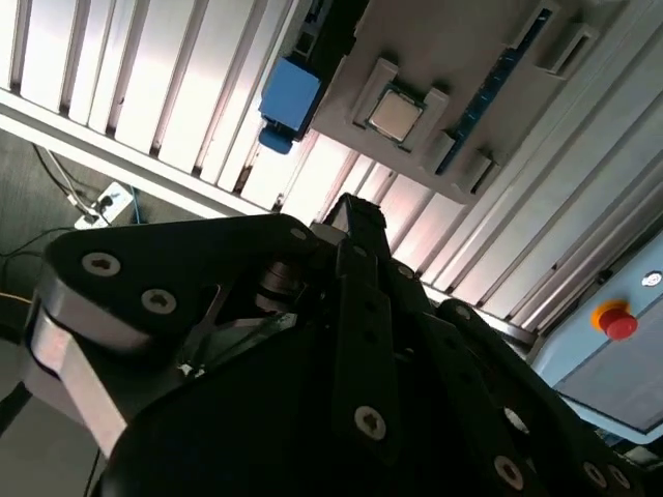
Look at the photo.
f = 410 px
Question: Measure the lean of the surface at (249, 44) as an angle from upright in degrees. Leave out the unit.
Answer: 90

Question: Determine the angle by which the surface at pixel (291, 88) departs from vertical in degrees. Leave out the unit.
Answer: 87

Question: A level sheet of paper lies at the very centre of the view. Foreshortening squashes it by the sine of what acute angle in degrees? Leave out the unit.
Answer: 60

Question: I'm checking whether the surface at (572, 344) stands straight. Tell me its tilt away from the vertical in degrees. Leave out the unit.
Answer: 89

